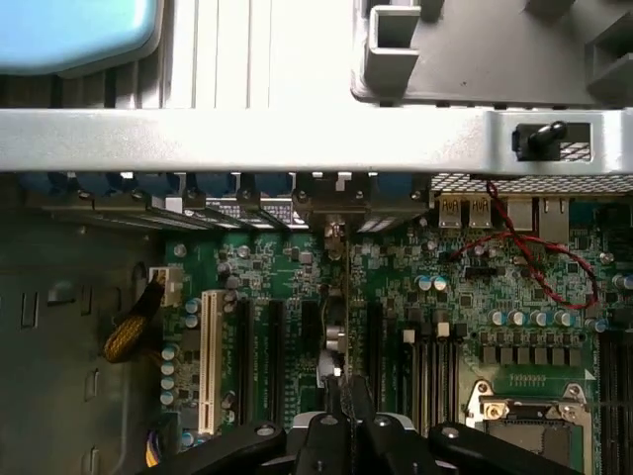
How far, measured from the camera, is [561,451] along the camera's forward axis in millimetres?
237

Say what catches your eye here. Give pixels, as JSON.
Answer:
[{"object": "gpu", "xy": [336, 326]}, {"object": "red wire", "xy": [538, 261]}]

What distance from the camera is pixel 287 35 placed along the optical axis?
27.6 cm

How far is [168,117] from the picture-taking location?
101 mm

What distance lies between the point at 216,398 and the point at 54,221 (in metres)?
0.14

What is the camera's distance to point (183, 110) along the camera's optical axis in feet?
0.33

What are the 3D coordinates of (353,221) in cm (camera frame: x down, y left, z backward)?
(-0.9, -1.6, -17.0)

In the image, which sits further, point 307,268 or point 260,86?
point 260,86

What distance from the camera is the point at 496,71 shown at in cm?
26.5

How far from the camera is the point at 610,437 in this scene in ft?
0.77

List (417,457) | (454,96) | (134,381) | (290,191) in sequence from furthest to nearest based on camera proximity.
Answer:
(454,96), (134,381), (290,191), (417,457)

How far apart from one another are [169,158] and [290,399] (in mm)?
191

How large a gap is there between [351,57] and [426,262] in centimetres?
15.1

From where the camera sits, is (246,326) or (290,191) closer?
(290,191)

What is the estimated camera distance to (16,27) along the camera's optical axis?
24.3cm

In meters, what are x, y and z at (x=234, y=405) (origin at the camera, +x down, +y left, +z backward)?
(0.104, 0.051, -0.246)

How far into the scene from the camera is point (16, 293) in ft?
0.47

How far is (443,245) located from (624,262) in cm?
11.4
